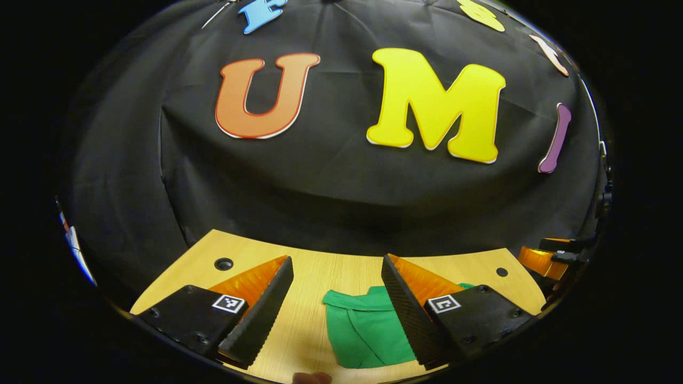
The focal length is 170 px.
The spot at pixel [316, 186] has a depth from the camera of 35.8 centimeters.
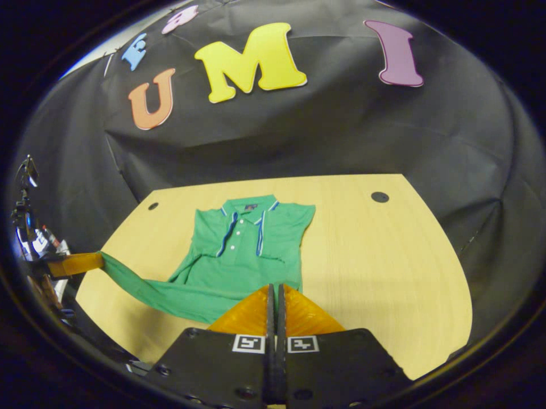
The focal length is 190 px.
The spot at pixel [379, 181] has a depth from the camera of 52.9 centimeters.
